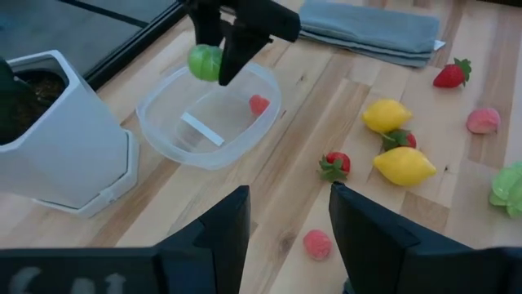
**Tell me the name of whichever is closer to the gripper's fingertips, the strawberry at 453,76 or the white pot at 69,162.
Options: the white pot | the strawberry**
the white pot

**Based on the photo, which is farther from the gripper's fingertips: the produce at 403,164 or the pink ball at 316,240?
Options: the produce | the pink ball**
the produce

